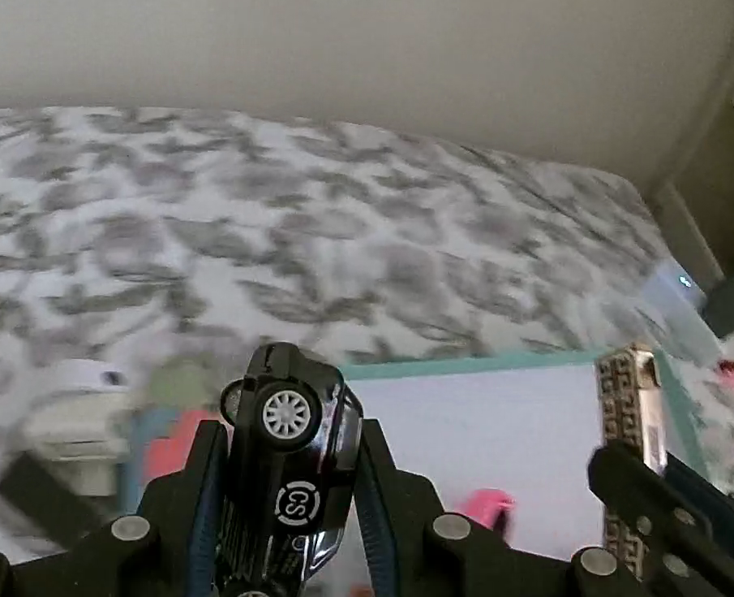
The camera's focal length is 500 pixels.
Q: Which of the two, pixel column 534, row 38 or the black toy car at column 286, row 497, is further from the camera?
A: Pixel column 534, row 38 is the more distant one.
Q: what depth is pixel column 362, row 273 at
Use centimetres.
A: The camera is 36.3 cm from pixel column 362, row 273.
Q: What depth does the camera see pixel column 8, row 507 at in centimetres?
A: Roughly 20.6 cm from the viewpoint.
